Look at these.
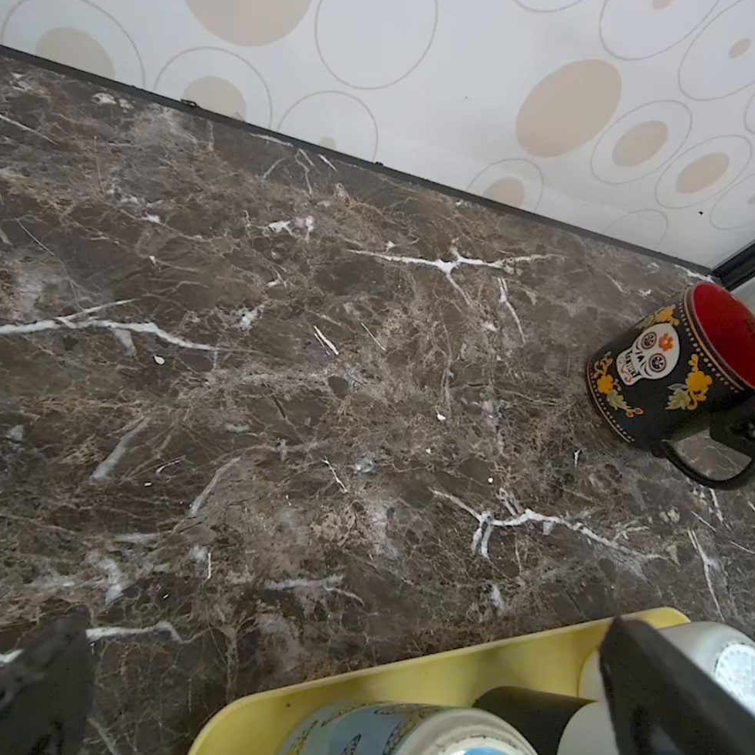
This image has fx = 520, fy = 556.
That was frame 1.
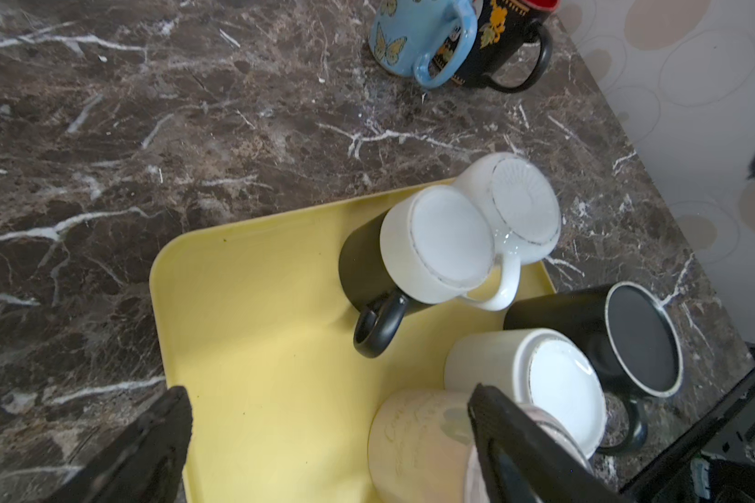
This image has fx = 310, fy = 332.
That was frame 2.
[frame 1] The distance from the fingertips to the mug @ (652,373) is 17 inches.
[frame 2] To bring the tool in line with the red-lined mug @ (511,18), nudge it right.
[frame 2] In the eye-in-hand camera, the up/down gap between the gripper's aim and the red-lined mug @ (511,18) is 5 inches up.
